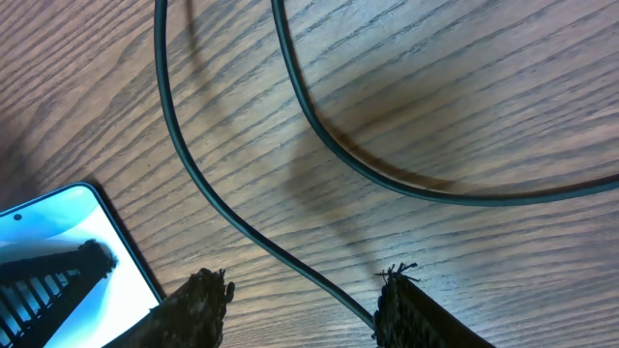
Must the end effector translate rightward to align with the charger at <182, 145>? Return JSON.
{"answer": false}
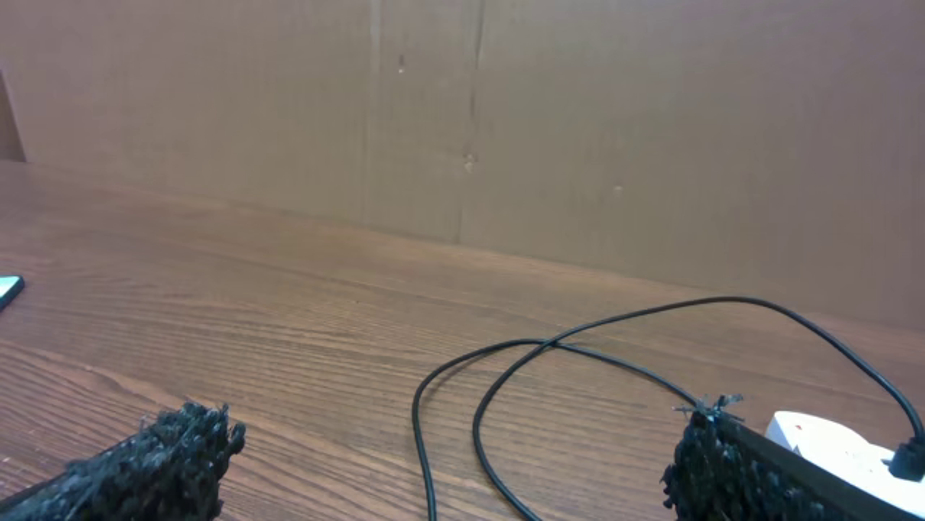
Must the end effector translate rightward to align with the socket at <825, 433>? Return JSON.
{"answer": true}
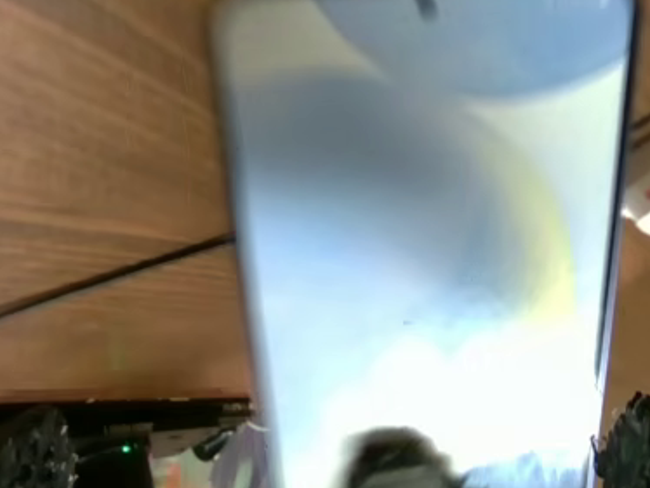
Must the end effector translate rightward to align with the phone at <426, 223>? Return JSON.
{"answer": true}
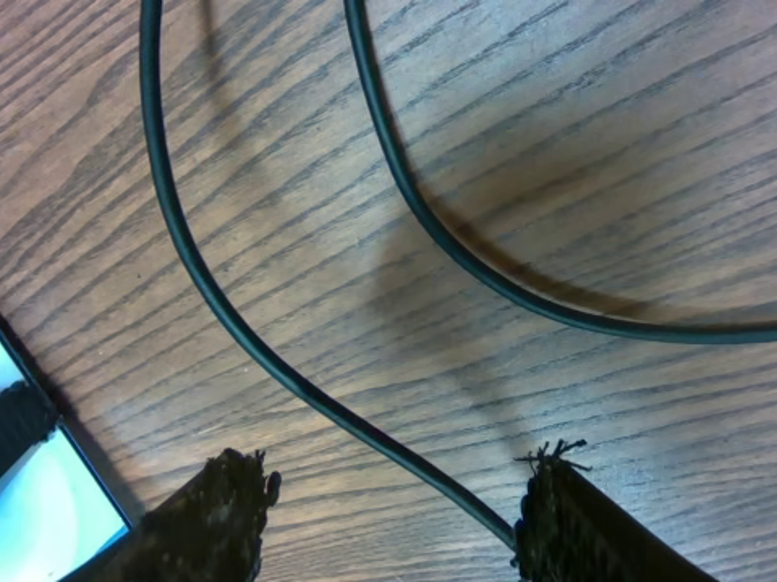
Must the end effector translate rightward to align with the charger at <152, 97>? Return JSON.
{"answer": false}
